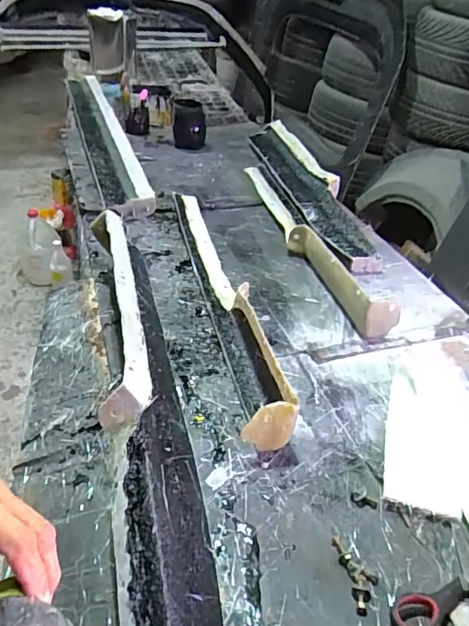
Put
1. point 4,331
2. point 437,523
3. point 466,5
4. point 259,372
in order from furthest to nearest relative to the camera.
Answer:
point 466,5 > point 4,331 > point 259,372 > point 437,523

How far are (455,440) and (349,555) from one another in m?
0.235

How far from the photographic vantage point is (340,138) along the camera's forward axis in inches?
107.12

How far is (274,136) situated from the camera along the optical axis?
1515 millimetres

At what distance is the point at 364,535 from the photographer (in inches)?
21.59

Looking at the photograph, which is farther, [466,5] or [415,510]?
[466,5]

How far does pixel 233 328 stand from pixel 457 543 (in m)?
0.439

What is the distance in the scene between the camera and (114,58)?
6.403 feet

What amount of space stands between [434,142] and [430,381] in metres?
1.884

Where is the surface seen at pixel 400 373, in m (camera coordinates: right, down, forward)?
(0.255, 0.093, 0.758)

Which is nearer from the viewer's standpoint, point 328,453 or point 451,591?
point 451,591

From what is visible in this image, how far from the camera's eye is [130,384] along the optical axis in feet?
1.867

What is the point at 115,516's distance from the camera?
1.627 feet

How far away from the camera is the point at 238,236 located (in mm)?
1117

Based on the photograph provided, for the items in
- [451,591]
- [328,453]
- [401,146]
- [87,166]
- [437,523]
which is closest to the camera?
[451,591]

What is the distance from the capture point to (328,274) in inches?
36.15

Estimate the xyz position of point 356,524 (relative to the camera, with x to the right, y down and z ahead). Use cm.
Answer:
(13.8, 23.9, 55.7)

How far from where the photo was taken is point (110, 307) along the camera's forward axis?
847 millimetres

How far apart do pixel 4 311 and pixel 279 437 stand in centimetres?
166.5

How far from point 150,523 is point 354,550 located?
0.731ft

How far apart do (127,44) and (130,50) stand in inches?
1.73

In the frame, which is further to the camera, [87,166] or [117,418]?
[87,166]

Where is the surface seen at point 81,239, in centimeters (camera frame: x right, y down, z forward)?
(-32.8, -15.7, 105.6)
